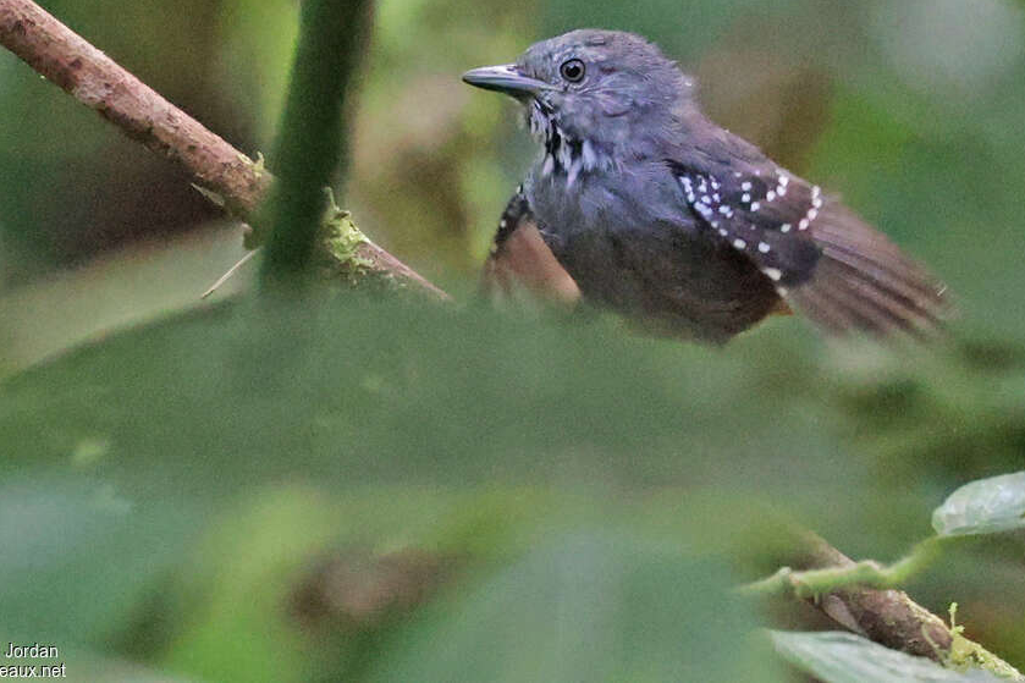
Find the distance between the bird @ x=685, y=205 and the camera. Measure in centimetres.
The depth is 32.2cm.
